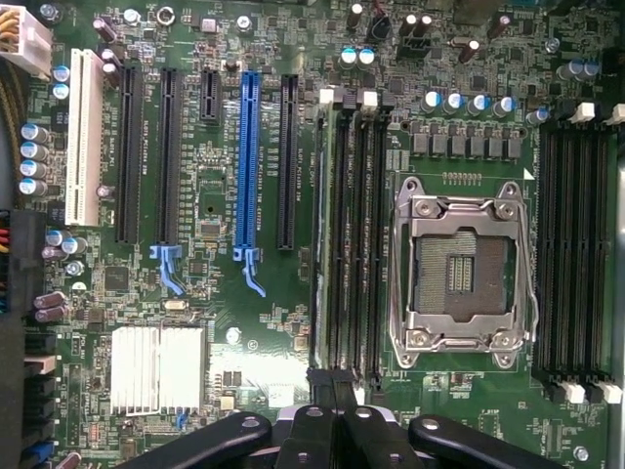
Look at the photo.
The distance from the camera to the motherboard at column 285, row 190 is 8 in.
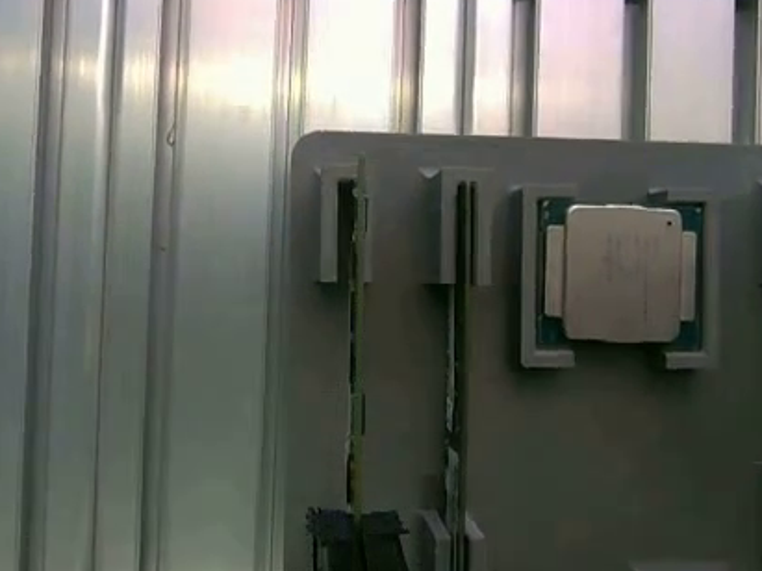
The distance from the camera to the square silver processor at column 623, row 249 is 9 in.
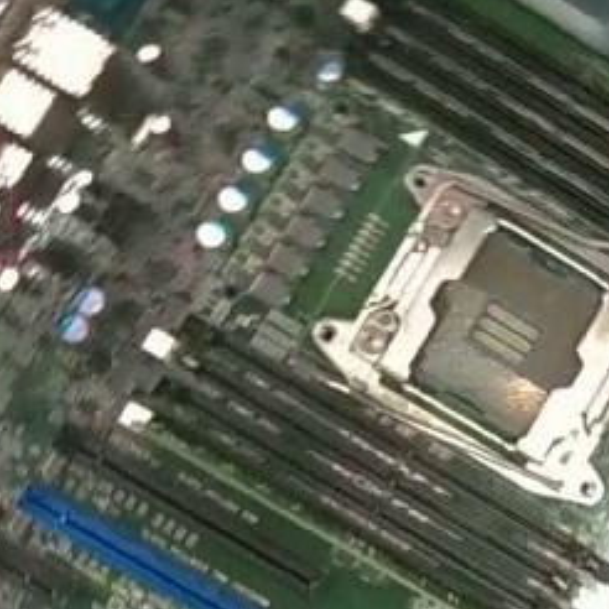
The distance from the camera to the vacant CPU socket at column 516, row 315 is 12 in.
